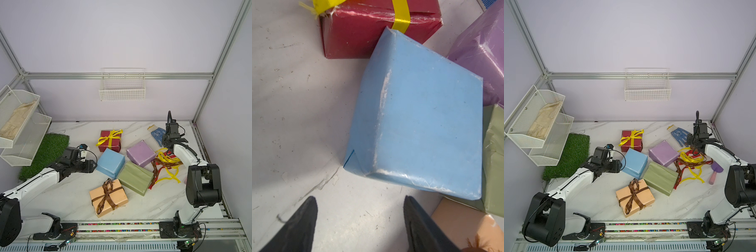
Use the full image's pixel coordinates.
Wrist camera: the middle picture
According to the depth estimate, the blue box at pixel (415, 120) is 13.3 cm from the camera.
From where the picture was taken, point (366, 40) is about 15.8 cm away.
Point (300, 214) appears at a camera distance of 7.3 cm.
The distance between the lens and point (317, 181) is 16.1 cm.
